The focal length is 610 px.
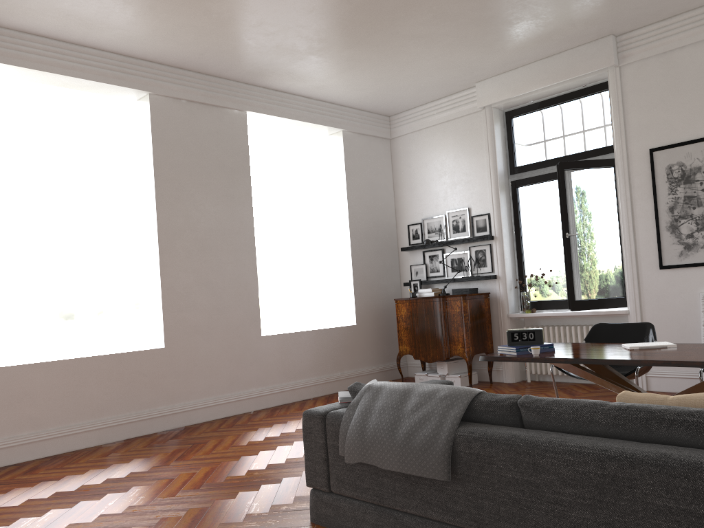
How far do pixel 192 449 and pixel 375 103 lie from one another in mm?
5422

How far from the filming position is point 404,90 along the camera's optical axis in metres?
8.20

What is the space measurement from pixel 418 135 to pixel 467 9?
3.09 metres

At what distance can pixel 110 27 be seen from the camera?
228 inches

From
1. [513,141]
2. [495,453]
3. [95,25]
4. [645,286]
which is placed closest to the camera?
[495,453]

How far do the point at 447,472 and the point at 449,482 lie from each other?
0.29 feet

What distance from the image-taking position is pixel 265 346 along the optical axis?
7494mm

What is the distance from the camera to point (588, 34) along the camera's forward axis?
22.2ft

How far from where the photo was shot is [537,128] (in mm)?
7948

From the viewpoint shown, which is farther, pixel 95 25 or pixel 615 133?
pixel 615 133

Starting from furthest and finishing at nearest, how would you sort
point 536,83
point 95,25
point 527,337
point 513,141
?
1. point 513,141
2. point 536,83
3. point 95,25
4. point 527,337

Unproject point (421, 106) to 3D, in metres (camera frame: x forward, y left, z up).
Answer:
(8.88, -1.02, 2.48)

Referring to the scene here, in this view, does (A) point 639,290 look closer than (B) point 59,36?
No

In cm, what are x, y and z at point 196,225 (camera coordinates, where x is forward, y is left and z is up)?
(694, 177, 59)

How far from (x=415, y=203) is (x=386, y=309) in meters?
1.63

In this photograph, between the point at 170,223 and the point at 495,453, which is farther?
the point at 170,223

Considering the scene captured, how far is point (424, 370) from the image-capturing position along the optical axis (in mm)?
8865

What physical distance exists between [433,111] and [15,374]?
621cm

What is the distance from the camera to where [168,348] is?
6.60m

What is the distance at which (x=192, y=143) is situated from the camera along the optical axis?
699 centimetres

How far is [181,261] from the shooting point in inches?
267

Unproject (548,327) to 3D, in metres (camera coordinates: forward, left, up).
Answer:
(7.80, -2.52, -0.64)

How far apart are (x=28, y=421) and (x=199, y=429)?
162 cm
